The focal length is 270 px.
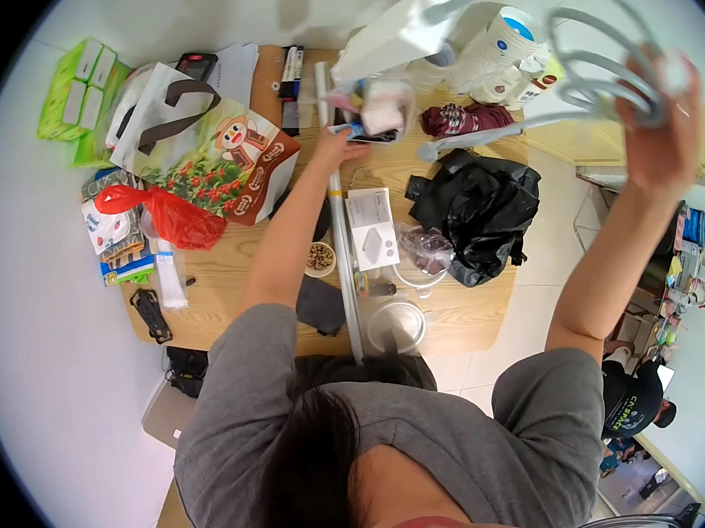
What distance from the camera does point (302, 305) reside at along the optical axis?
2.194ft

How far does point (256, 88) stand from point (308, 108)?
13.4 cm

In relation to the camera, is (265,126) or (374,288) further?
(374,288)

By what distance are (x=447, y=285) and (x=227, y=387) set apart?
0.564 m

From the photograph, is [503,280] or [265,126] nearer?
[265,126]

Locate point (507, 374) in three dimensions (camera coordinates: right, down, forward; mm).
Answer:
(219, 157, 314)

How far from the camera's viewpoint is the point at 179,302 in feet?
2.004

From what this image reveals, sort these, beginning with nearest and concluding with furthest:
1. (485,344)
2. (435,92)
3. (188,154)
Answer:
(188,154), (435,92), (485,344)

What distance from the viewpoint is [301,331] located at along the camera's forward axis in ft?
2.140

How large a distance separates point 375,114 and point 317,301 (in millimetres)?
445

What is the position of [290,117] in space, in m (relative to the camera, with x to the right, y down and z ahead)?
(-0.145, -0.329, 0.531)

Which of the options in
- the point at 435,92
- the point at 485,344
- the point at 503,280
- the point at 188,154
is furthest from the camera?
the point at 485,344

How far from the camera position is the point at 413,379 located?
0.521 meters

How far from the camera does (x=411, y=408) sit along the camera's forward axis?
25.6 cm

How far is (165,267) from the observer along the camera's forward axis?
23.36 inches

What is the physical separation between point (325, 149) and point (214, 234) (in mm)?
346

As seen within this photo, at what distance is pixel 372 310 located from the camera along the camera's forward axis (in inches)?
25.42

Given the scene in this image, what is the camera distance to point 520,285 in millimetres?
1647

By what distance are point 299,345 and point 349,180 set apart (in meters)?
0.411

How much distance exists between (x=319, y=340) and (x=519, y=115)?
816 millimetres

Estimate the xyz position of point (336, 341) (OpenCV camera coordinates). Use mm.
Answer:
(-42, 196, 666)

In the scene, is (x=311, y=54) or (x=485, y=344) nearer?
(x=311, y=54)

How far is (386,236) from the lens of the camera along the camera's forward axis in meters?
0.561
